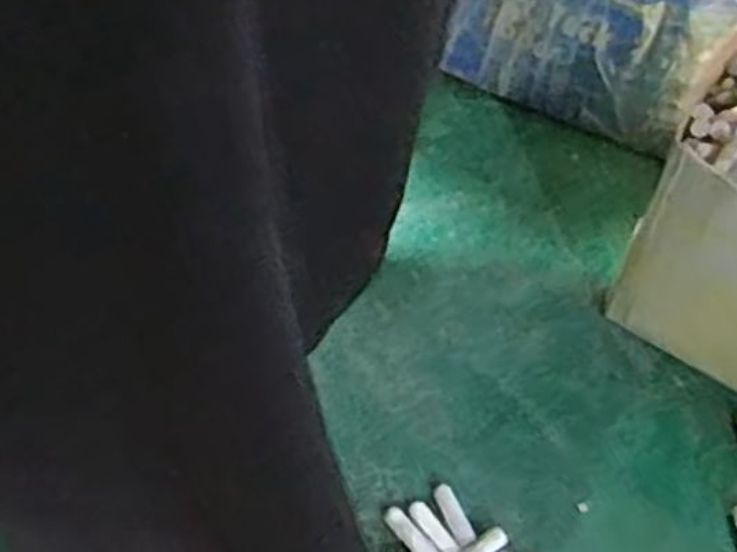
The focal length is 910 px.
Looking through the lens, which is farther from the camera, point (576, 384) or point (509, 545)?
point (576, 384)

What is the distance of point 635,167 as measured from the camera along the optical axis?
57.6 cm

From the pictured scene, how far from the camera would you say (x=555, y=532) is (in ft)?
1.379

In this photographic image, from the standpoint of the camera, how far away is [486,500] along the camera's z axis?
42.9cm

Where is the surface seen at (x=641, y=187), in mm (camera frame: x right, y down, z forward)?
(170, -56, 577)

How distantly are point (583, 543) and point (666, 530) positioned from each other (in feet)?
0.135

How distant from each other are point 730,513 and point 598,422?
0.226 ft

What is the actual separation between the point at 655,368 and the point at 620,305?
36 mm

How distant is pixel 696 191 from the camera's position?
40.3 cm

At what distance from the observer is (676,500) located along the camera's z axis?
438 millimetres

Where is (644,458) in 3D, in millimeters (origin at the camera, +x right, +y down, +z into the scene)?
(130, 85, 450)

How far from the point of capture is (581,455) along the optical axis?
1.473 ft

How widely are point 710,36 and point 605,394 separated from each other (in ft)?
0.657

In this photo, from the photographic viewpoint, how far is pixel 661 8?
492 millimetres

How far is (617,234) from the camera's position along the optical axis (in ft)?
1.772

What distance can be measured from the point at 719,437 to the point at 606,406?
0.175 feet

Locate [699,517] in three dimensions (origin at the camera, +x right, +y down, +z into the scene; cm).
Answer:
(15.0, 10.8, 43.4)

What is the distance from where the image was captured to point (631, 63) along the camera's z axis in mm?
530

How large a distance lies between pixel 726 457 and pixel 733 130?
15.5 centimetres
